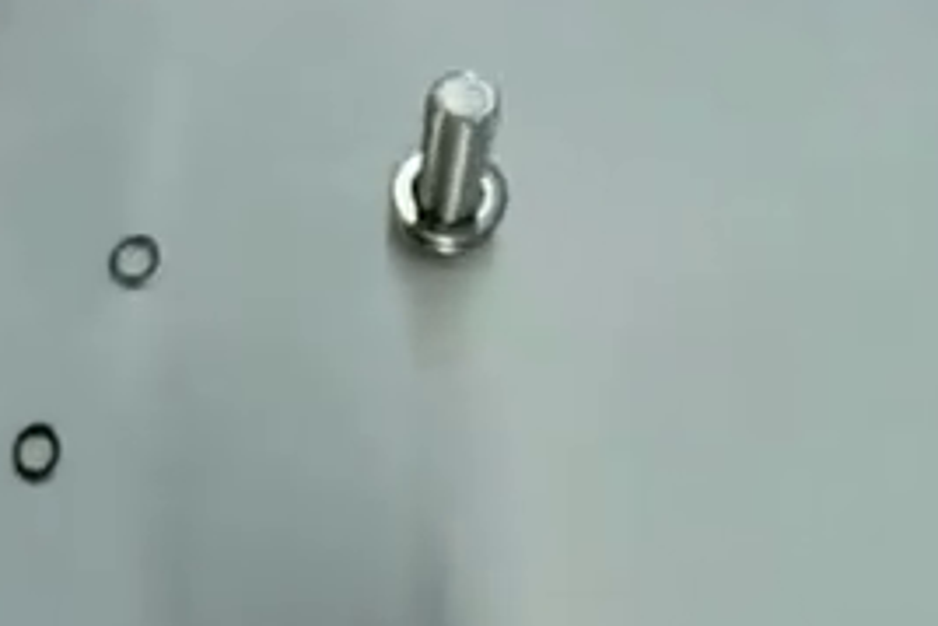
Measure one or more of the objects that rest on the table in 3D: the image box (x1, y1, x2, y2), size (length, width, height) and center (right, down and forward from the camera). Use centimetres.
silver metal bolt: [392, 70, 508, 255], [3.3, 2.7, 6.6], [-0.5, -3.8, 21.0] cm

